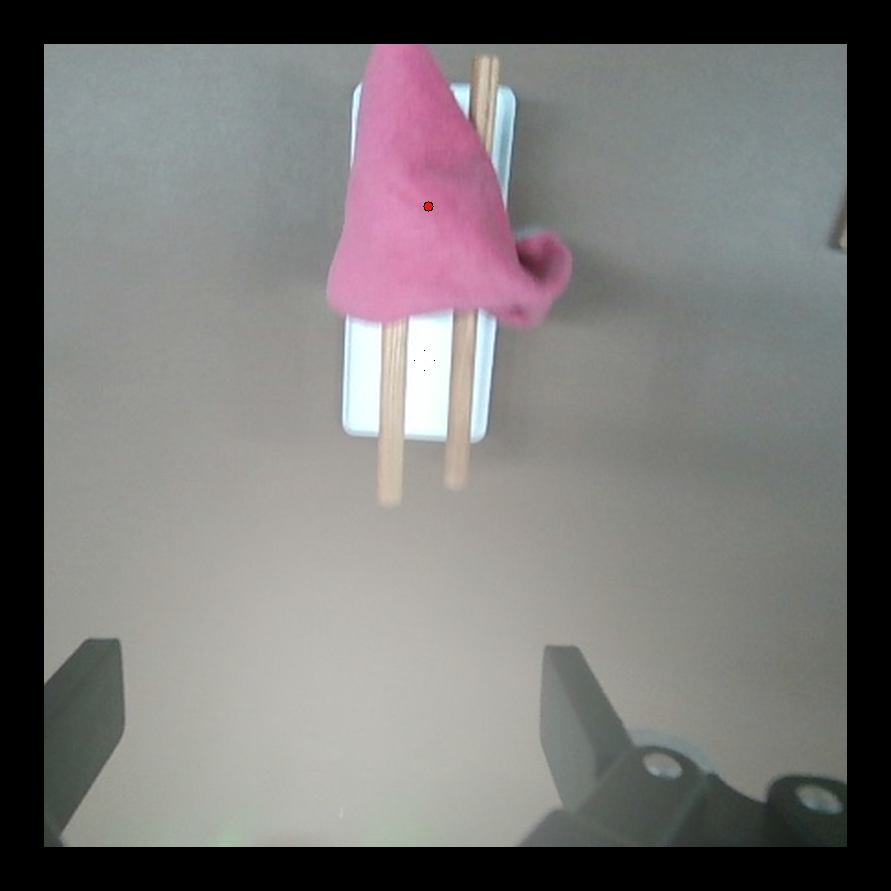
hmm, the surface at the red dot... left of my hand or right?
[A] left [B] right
[B] right
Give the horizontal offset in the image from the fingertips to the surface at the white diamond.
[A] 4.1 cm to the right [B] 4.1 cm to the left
[A] 4.1 cm to the right
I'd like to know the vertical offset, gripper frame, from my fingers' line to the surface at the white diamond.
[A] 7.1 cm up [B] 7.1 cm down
[A] 7.1 cm up
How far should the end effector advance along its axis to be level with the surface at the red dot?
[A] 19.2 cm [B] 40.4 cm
[A] 19.2 cm
